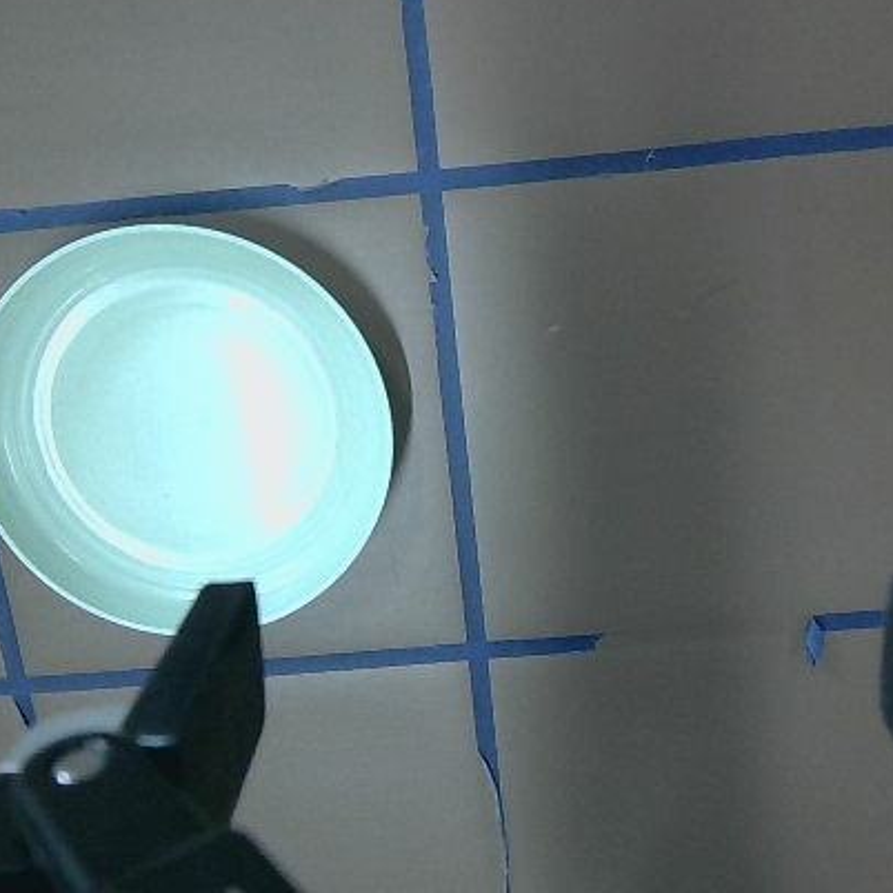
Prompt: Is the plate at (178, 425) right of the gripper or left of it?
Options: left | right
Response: left

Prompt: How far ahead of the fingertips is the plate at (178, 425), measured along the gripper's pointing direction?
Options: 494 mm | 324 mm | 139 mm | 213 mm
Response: 324 mm

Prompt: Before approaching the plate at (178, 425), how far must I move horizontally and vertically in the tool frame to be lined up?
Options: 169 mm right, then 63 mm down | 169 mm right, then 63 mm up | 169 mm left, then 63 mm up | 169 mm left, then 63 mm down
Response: 169 mm left, then 63 mm down

